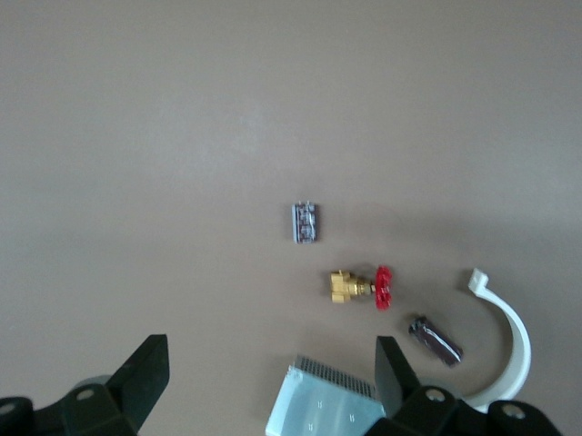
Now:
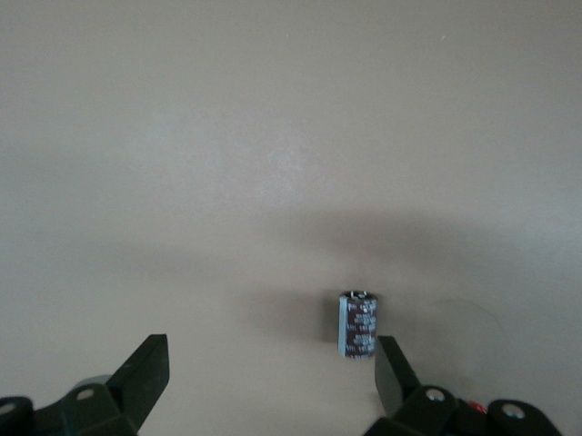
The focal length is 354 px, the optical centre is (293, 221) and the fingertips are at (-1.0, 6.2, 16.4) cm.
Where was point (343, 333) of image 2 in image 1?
[295, 228]
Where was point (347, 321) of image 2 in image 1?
[296, 218]
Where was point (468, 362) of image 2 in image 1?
[381, 245]
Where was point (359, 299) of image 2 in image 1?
[304, 205]
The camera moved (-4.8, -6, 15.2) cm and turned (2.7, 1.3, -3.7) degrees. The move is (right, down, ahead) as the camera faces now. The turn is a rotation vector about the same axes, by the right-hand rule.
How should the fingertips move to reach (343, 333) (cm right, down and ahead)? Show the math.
In image 1: (295, 228)
Lens distortion: small
Without the rotation = (295, 228) rotated by (-2.7, -1.3, 3.7) degrees = (286, 245)
Parallax in y = 245 − 333 = -88 px
Pixels from centre = 245 − 221 = 24 px
Depth = (focal length × move down − pixels from centre × move ahead) ÷ parallax = (354 × (-6) − 24 × 15.2) ÷ (-88) = (-2124 − 364.8) ÷ (-88) = -2488.8 ÷ (-88) = 28.3 cm
Right of the camera = (x − centre x) × depth ÷ focal length = (343 − 293) × 28.3 ÷ 354 = 4.0 cm
Down from the camera = (y − centre y) × depth ÷ focal length = (333 − 221) × 28.3 ÷ 354 = 9.0 cm
From the fingertips = (right, down, depth) − fingertips = (4.0, 9.0, 28.3) − (-1.0, 6.2, 16.4) = (5.0, 2.8, 11.9) cm
Would closing now pinch that exact spot? no
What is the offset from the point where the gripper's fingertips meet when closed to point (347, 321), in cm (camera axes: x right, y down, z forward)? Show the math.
In image 1: (296, 218)
Lens distortion: small
Without the rotation = (296, 218) rotated by (-2.7, -1.3, 3.7) degrees = (288, 235)
Parallax in y = 235 − 321 = -86 px
Pixels from centre = 235 − 221 = 14 px
Depth = (focal length × move down − pixels from centre × move ahead) ÷ parallax = (354 × (-6) − 14 × 15.2) ÷ (-86) = (-2124 − 212.8) ÷ (-86) = -2336.8 ÷ (-86) = 27.2 cm
Right of the camera = (x − centre x) × depth ÷ focal length = (347 − 293) × 27.2 ÷ 354 = 4.1 cm
Down from the camera = (y − centre y) × depth ÷ focal length = (321 − 221) × 27.2 ÷ 354 = 7.7 cm
From the fingertips = (right, down, depth) − fingertips = (4.1, 7.7, 27.2) − (-1.0, 6.2, 16.4) = (5.1, 1.5, 10.8) cm
Would closing now pinch that exact spot? no
